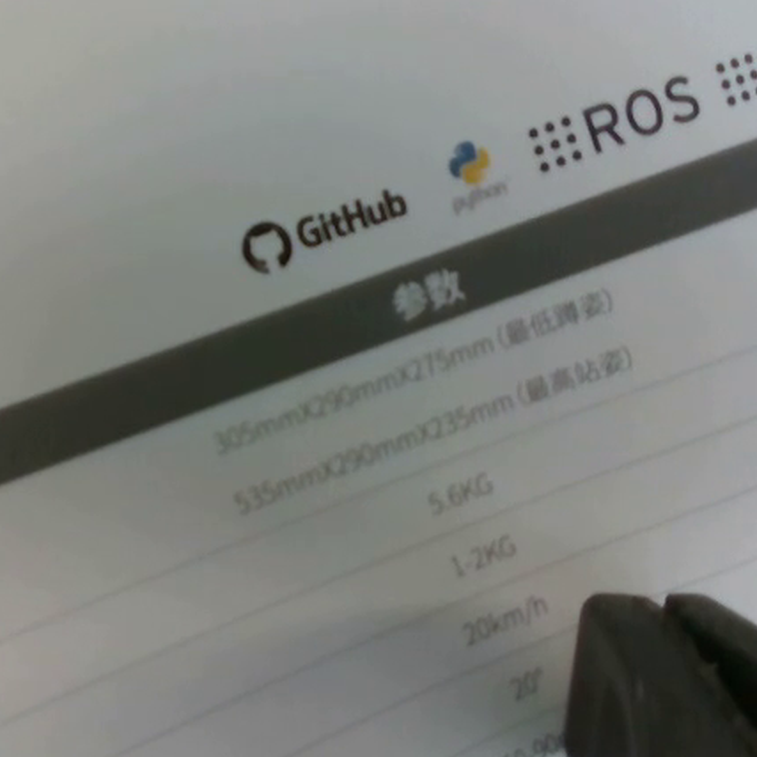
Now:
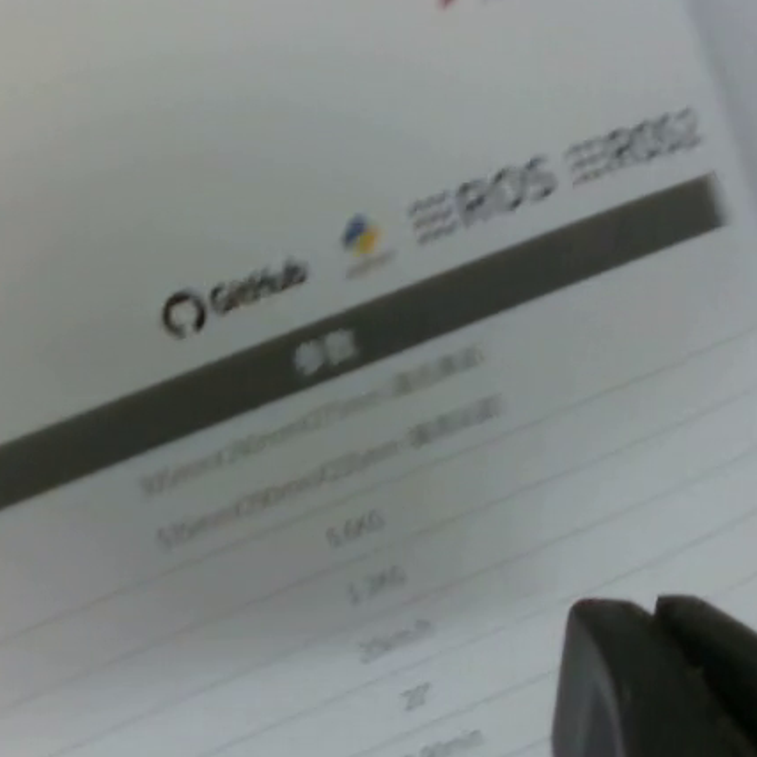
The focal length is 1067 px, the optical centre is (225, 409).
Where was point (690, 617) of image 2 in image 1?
on the gripper
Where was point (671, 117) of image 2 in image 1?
out of view
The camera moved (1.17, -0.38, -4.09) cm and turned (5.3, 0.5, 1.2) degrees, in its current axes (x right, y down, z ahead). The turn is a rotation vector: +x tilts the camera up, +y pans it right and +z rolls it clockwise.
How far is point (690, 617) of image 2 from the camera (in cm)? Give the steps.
Match in image 1: it moves with the camera, so can't triangulate
Depth ≈ 10.5 cm
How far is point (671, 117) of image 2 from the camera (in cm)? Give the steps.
Match in image 1: out of view, so can't triangulate
Depth ≈ 18.4 cm
